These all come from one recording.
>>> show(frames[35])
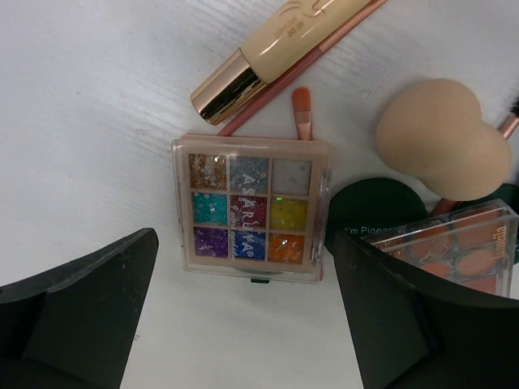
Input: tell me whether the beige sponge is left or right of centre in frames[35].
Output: right
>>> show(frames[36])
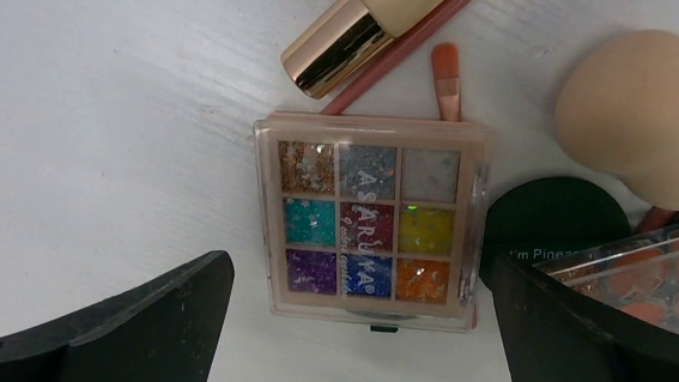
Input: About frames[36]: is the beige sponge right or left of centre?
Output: right
